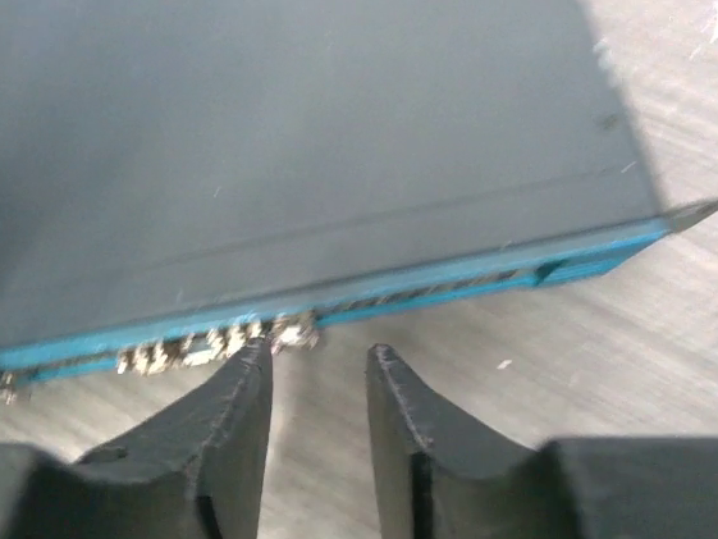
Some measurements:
Let me know whether point <397, 67> is farther from the camera than 4.6 in. Yep.
How much distance separates the camera from point <437, 104>? Report lengths in inches. 6.5 in.
What's the depth to point <558, 209>? Report lengths in inches. 6.1 in.
Quick one: point <469, 110> nearer the lens than point <248, 361>? Nope.
Determine the distance from point <248, 361> to point <1, 238>. Report lengths in inches. 3.6 in.
I need to know if point <1, 238> is closer than 10 in to the camera. Yep.
What is the true 3D distance from point <437, 104> to point <630, 183>? Report lengths in inches. 2.3 in.
